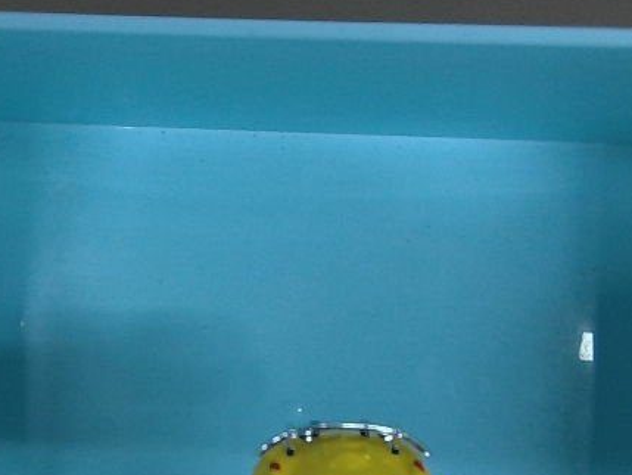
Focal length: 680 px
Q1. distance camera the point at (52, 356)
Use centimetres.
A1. It's about 25.5 centimetres away.

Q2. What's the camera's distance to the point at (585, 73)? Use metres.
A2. That's 0.182 metres.

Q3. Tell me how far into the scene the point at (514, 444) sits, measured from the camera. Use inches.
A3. Somewhere near 10.0 inches.

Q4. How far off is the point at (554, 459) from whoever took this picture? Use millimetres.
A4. 254 millimetres or so.

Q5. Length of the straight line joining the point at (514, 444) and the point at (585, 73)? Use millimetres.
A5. They're about 140 millimetres apart.

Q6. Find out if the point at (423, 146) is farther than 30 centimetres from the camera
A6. no

